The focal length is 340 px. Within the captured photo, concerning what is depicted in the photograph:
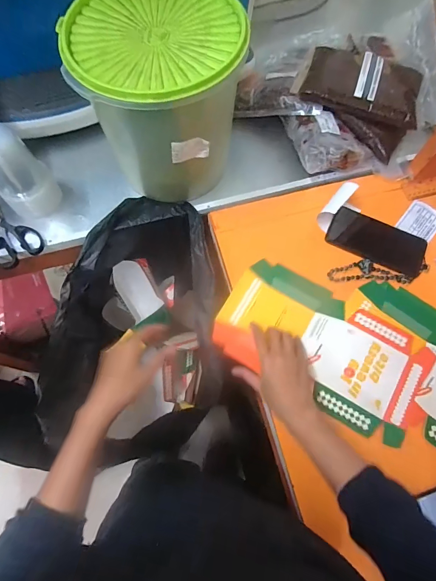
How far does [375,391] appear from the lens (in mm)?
518

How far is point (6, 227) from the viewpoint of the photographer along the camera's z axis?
590 millimetres

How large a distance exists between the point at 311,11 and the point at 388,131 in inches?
19.05

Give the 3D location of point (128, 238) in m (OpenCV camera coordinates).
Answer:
(-0.192, -0.111, 0.714)

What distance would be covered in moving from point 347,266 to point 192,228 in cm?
27.7

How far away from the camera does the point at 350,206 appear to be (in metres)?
0.629

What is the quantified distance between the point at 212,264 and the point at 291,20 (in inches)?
28.95

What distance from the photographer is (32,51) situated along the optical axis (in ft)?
1.894

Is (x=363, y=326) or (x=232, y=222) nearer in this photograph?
(x=363, y=326)

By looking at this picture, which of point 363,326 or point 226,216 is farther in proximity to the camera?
point 226,216

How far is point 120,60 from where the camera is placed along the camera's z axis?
0.432 m

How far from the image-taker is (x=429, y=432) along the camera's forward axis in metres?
0.498

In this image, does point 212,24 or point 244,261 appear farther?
point 244,261

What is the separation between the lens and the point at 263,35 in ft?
2.846

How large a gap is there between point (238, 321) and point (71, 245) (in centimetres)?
34.1

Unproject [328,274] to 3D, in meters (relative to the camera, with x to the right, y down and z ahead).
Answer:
(0.188, -0.027, 0.580)

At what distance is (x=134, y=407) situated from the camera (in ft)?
2.342

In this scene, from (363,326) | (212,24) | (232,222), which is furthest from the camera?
(232,222)

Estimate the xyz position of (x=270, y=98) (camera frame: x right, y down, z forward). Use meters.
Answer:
(0.100, -0.369, 0.646)

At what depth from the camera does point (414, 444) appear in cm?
49.2

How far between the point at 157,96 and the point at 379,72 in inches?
17.05

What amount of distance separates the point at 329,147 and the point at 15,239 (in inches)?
22.55

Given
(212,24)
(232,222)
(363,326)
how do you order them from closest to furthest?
(212,24) < (363,326) < (232,222)
